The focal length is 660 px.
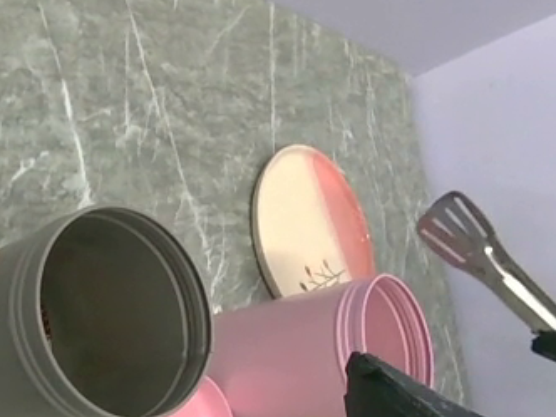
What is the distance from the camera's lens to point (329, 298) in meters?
0.489

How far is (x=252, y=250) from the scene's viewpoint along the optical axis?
0.633m

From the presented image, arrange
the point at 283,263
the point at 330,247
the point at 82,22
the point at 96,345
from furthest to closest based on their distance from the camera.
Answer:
the point at 330,247 > the point at 283,263 > the point at 82,22 > the point at 96,345

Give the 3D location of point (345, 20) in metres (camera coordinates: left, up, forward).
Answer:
(-0.082, 0.236, 0.887)

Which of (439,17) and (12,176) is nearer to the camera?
(12,176)

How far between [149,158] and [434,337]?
0.513 m

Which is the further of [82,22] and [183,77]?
[183,77]

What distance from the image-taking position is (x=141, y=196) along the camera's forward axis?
0.536 metres

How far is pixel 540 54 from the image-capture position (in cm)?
99.3

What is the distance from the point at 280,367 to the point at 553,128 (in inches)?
25.63

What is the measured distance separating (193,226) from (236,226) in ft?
0.201

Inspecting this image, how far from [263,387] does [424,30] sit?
0.633 m

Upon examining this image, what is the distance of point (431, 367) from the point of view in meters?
0.520

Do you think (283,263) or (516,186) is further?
(516,186)

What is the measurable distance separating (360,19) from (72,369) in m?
0.636

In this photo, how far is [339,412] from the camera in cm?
47.3

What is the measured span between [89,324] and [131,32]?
29.2 cm

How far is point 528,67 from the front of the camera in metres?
1.002

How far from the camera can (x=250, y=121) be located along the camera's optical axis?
692mm

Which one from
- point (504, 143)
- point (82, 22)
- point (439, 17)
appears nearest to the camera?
point (82, 22)

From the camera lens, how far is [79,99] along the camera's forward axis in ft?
1.681

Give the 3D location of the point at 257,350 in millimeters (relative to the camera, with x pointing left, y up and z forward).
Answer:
(16, -110, 503)

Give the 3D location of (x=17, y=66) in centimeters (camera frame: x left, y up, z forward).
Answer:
(19.1, 10.5, 47.3)
